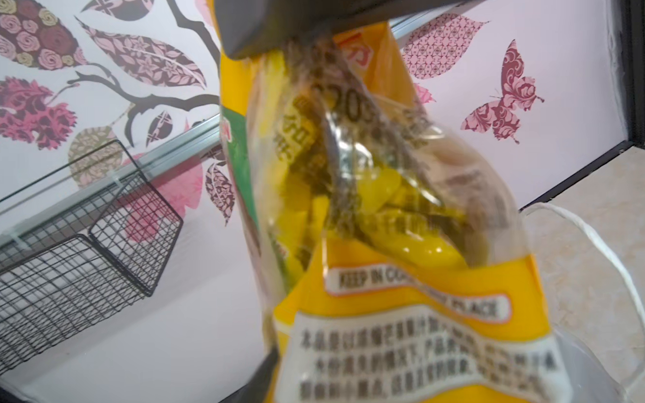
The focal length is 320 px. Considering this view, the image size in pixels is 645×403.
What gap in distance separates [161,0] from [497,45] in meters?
0.520

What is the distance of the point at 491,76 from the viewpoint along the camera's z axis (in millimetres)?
536

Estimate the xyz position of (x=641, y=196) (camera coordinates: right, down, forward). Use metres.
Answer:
(0.559, -0.004, 0.483)

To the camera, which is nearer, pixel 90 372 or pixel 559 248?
pixel 559 248

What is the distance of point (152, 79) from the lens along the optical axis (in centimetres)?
46.1

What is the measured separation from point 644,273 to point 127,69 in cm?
76.1

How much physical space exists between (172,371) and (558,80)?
0.887 metres

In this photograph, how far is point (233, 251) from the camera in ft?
1.927

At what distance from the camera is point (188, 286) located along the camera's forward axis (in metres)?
0.598

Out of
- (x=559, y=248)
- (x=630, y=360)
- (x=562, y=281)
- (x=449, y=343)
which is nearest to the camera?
(x=449, y=343)

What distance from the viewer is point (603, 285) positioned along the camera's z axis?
0.429 m

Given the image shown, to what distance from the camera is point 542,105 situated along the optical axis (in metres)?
0.574

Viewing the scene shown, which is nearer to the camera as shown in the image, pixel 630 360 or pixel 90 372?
pixel 630 360

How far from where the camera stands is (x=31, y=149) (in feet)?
1.561

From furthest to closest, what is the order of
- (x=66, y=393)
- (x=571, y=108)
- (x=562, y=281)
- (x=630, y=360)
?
(x=66, y=393), (x=571, y=108), (x=562, y=281), (x=630, y=360)

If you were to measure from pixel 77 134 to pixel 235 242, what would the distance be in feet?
0.825

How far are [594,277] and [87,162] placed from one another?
0.745m

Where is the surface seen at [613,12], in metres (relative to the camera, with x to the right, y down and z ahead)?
(0.561, -0.340, 0.508)

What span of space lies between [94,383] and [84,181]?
33.7cm

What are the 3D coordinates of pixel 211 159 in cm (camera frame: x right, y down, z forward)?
(-16.2, -6.3, 51.9)

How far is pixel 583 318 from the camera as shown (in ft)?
1.366

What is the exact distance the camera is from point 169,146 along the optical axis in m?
0.464

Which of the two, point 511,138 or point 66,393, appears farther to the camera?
point 66,393
